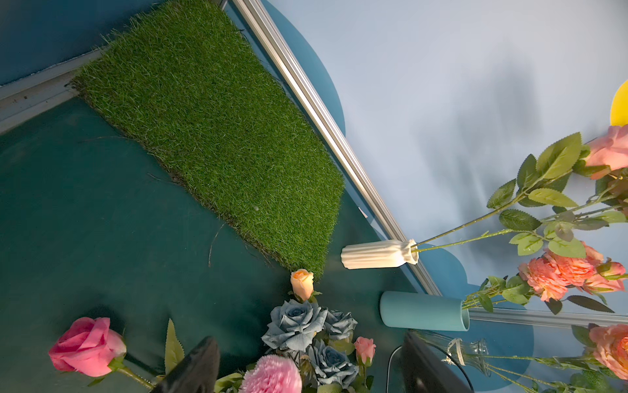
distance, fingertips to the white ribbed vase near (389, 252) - 16.5 inches.
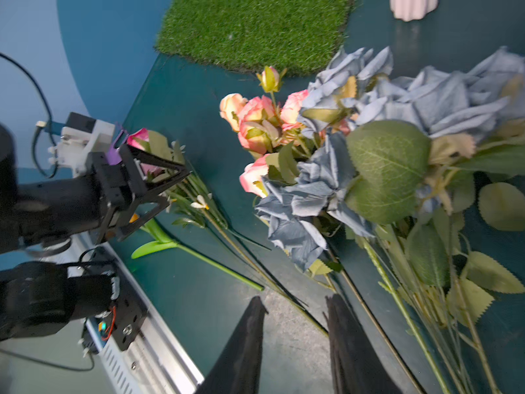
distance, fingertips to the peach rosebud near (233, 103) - 12.4 inches.
